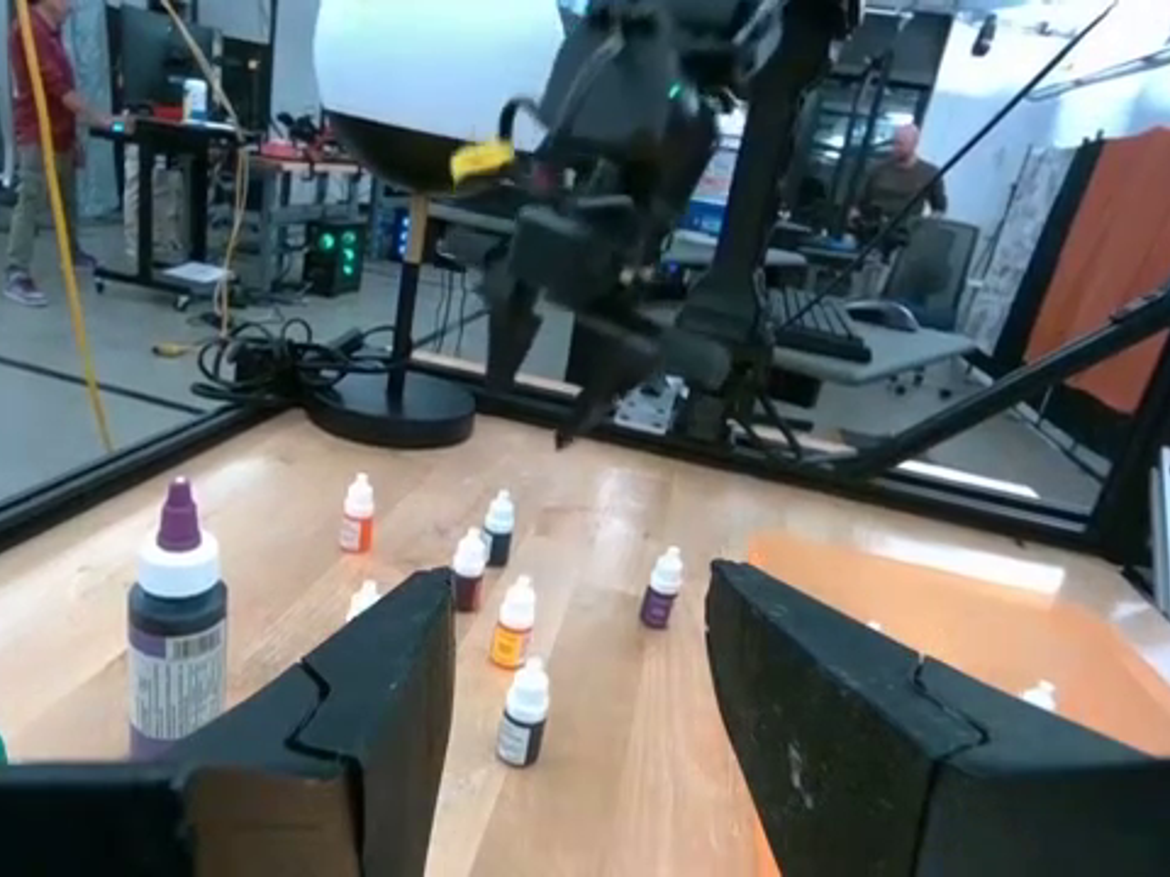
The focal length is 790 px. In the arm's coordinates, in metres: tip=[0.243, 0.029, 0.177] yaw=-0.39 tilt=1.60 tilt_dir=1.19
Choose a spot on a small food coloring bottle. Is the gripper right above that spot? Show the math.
Small food coloring bottle: at (520, 607)
Where the gripper would land: below the image
Error right in the image ~ 0.022 m
Error up in the image ~ 0.254 m
Image right, in the arm's axes = (cos(yaw), sin(yaw)) = (cos(-0.39), sin(-0.39)) = (0.925, -0.380)
Image up, in the arm's axes = (-sin(yaw), cos(yaw)) = (0.380, 0.925)
Move = error right * image right + error up * image up = 0.022 * (0.925, -0.380) + 0.254 * (0.380, 0.925) = (0.117, 0.227) m
Target = tip + move = (0.243, 0.029) + (0.117, 0.227) = (0.360, 0.256) m
Distance to move = sqrt(0.117**2 + 0.227**2) = 0.255 m
Lined up (within 0.02 m)? 0.255 >= 0.02, so no
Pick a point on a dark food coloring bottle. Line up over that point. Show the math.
Dark food coloring bottle: at (503, 510)
Where the gripper would land: below the image
Error right in the image ~ 0.012 m
Error up in the image ~ 0.360 m
Image right, in the arm's axes = (cos(yaw), sin(yaw)) = (cos(-0.39), sin(-0.39)) = (0.925, -0.380)
Image up, in the arm's axes = (-sin(yaw), cos(yaw)) = (0.380, 0.925)
Move = error right * image right + error up * image up = 0.012 * (0.925, -0.380) + 0.360 * (0.380, 0.925) = (0.148, 0.328) m
Target = tip + move = (0.243, 0.029) + (0.148, 0.328) = (0.391, 0.357) m
Distance to move = sqrt(0.148**2 + 0.328**2) = 0.360 m
Lined up to begin with (within 0.02 m)? 0.360 >= 0.02, so no
